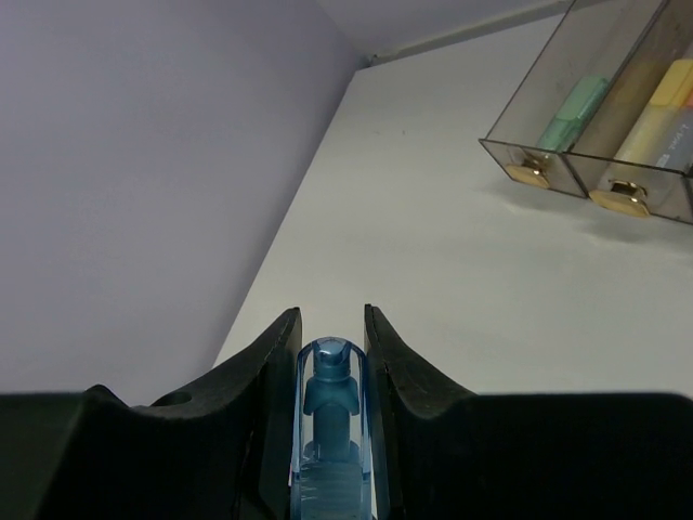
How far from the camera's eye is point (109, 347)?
0.567 metres

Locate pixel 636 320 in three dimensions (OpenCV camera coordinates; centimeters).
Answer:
(19.4, 3.8, 28.6)

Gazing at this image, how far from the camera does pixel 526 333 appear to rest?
0.333m

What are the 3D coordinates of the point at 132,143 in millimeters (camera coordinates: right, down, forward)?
(-276, -153, 542)

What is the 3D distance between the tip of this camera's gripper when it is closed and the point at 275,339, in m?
0.039

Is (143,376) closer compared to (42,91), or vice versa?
(42,91)

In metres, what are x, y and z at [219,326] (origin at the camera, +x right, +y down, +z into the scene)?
(-0.199, 0.097, 0.657)

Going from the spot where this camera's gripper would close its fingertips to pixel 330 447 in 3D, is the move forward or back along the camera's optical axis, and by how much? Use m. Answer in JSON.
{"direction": "back", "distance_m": 0.032}

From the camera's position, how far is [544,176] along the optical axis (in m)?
0.338

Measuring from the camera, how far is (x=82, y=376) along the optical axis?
1.815 feet

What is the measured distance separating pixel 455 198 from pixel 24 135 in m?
0.483

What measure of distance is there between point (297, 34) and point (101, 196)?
1.225 ft

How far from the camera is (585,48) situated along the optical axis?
0.388 metres

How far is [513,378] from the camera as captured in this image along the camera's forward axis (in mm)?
325

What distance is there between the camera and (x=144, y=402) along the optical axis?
60.7cm

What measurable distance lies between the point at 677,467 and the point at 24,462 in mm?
48

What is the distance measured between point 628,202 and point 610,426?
303 millimetres

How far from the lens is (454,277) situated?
0.402 m

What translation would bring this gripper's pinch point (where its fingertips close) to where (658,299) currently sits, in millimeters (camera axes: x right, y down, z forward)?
(212, 5, 133)

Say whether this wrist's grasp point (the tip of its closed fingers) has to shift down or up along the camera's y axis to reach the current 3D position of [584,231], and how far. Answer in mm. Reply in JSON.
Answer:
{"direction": "up", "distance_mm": 45}

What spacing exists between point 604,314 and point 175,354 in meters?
0.550

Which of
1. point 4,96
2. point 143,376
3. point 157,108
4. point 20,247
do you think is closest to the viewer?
point 4,96

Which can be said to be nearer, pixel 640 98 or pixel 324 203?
pixel 640 98

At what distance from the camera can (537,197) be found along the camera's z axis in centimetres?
37.7

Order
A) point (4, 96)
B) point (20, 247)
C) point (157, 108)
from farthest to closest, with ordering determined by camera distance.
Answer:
point (157, 108) > point (20, 247) > point (4, 96)

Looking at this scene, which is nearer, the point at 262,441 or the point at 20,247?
the point at 262,441

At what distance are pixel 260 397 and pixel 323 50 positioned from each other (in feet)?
2.317
